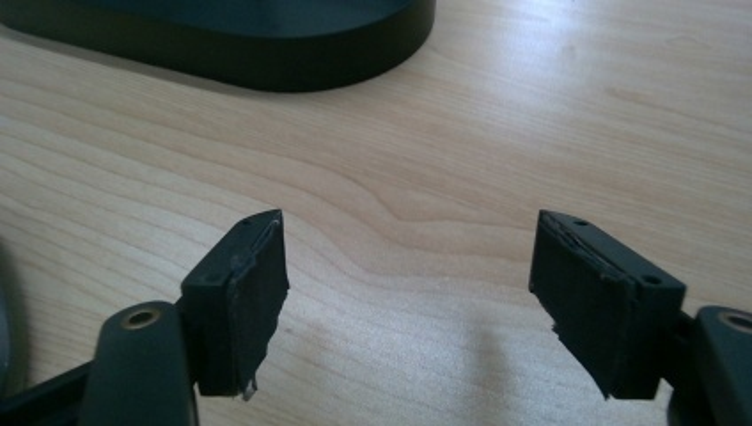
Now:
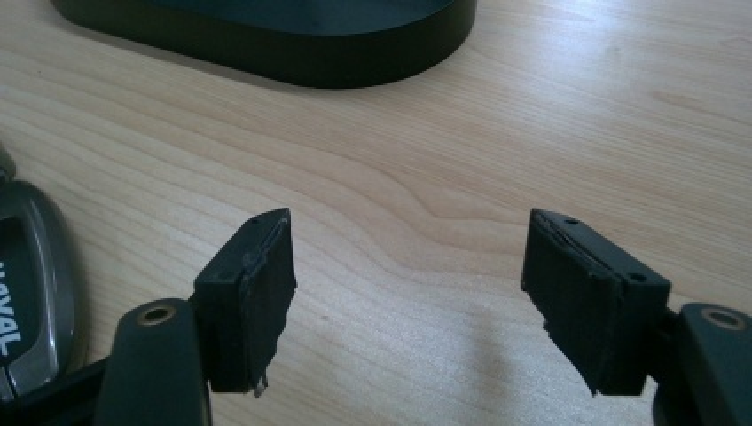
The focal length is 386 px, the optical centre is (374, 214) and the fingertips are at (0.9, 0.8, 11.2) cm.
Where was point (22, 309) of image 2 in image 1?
out of view
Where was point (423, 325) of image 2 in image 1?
[390, 332]
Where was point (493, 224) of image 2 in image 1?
[459, 225]
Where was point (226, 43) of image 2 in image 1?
[178, 47]
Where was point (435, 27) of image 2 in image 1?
[395, 28]
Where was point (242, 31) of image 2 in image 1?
[194, 34]
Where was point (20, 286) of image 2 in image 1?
out of view
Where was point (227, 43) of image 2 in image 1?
[180, 47]
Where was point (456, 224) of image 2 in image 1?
[421, 226]
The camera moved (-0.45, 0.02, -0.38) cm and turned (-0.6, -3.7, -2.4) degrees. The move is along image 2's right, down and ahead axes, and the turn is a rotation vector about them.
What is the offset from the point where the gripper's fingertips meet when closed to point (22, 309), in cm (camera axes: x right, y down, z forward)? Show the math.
In image 1: out of view, so can't triangulate
Estimated depth ≈ 12.7 cm
Right of the camera = (x - centre x) · depth / focal length = (22 - 374) · 12.7 / 386 = -11.6 cm
Down from the camera = (y - centre y) · depth / focal length = (309 - 214) · 12.7 / 386 = 3.1 cm
Offset = (right, down, depth) - fingertips = (-11.6, 3.1, 12.7) - (0.9, 0.8, 11.2) = (-12.5, 2.3, 1.5) cm
Between the fingers? no
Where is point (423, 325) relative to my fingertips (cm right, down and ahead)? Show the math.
In image 1: (390, 332)
Lens distortion: small
Corrected for the turn = (390, 332) rotated by (0.6, 3.7, 2.4) degrees = (410, 329)
Disparity in x = 410 - 423 = -13 px
Pixels from centre = 410 - 374 = 36 px
Depth = (focal length · move right - pixels from centre · move ahead) / disparity = (386 · (-0.45) - 36 · (-0.38)) / (-13) = (-173.7 - (-13.68)) / (-13) = -160.02 / (-13) = 12.3 cm
Right of the camera = (x - centre x) · depth / focal length = (423 - 374) · 12.3 / 386 = 1.6 cm
Down from the camera = (y - centre y) · depth / focal length = (325 - 214) · 12.3 / 386 = 3.5 cm
Offset = (right, down, depth) - fingertips = (1.6, 3.5, 12.3) - (0.9, 0.8, 11.2) = (0.7, 2.7, 1.1) cm
Between the fingers? no
